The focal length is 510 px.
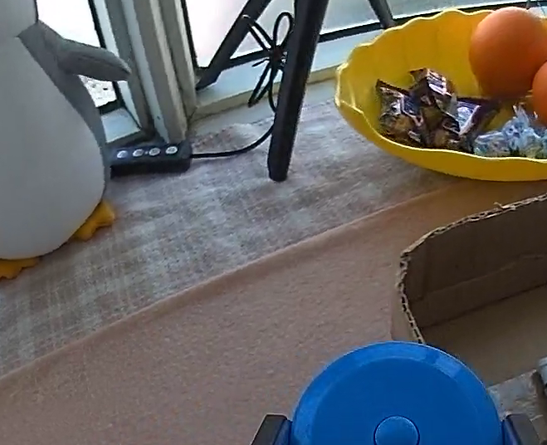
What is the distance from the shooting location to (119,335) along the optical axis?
0.276m

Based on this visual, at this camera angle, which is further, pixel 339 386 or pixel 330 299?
pixel 330 299

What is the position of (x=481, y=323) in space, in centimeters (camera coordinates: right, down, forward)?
(10.3, 4.9, 23.5)

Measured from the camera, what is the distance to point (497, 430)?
0.094 meters

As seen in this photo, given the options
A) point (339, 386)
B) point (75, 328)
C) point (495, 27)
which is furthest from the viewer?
point (495, 27)

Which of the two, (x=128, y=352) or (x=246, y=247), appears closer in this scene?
(x=128, y=352)

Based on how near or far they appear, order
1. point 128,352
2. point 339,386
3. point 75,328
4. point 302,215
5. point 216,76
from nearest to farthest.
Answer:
point 339,386
point 128,352
point 75,328
point 302,215
point 216,76

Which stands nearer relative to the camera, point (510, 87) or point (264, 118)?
point (510, 87)

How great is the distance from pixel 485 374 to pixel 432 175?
15.8 cm

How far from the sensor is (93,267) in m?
0.322

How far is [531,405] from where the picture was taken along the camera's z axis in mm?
196

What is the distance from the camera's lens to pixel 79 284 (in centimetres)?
31.3

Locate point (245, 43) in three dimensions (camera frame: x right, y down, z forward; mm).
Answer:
(-31, -159, 438)

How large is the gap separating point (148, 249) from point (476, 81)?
0.283 m

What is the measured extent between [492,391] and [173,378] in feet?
0.516

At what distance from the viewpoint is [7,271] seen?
32.8 cm

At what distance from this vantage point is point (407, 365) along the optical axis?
104mm

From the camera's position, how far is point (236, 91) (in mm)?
421

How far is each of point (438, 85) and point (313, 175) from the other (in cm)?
11.0

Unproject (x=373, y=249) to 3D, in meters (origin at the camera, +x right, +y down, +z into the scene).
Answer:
(0.057, 0.015, 0.291)

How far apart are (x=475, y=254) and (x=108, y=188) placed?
27.6 centimetres

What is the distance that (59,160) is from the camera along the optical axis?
302 millimetres

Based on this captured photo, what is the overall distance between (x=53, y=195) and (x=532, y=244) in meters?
0.283
